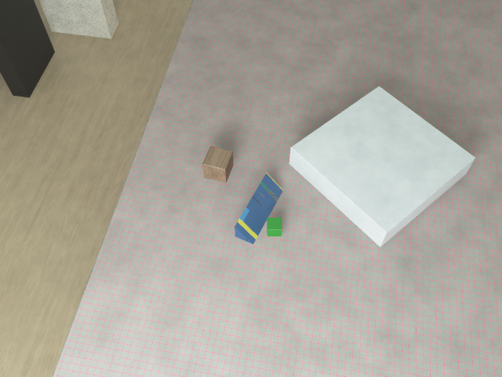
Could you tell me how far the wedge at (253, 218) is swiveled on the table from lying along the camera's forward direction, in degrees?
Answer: 27
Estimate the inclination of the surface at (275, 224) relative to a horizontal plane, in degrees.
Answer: 0
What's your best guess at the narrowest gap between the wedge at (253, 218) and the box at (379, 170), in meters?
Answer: 0.053
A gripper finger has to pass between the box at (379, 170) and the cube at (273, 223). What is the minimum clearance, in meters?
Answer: 0.109
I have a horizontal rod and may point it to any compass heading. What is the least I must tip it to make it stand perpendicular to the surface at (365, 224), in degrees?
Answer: 0
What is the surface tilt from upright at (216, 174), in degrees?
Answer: 0
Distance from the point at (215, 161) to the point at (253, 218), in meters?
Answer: 0.139
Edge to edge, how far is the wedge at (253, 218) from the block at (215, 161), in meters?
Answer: 0.072
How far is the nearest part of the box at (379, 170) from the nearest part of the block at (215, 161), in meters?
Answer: 0.115
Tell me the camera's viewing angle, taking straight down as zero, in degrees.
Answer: 33
